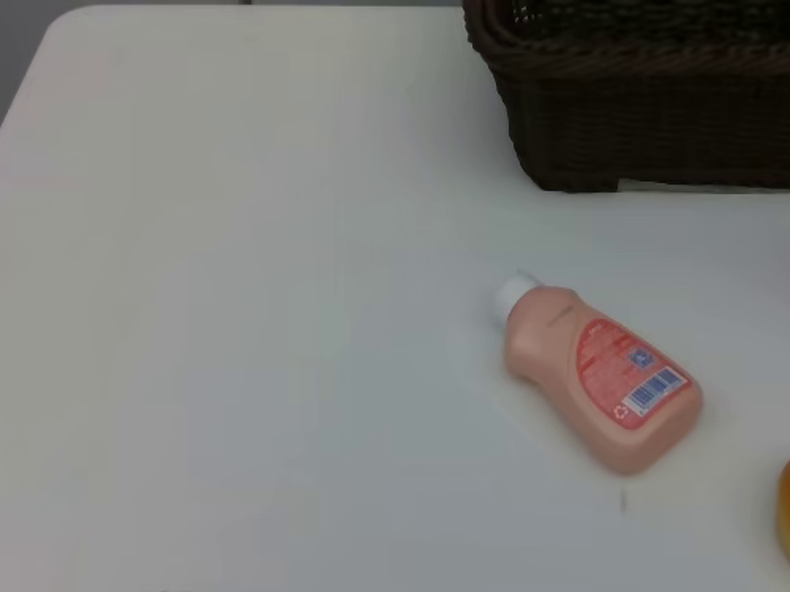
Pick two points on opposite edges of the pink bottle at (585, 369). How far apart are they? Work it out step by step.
Physical size ≈ 4.6 cm
Edges: (553, 402), (624, 330)
Size in the image = √((624 - 553)² + (402 - 330)²) = 101 px
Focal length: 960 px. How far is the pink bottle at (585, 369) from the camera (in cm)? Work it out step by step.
Depth = focal length × physical size / size in the image = 960 × 4.6 / 101 = 43.7 cm
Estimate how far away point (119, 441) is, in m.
0.43
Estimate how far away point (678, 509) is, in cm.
41.3
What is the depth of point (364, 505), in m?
0.41
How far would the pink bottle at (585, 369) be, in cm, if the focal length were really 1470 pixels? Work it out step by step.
Depth = focal length × physical size / size in the image = 1470 × 4.6 / 101 = 67.0 cm
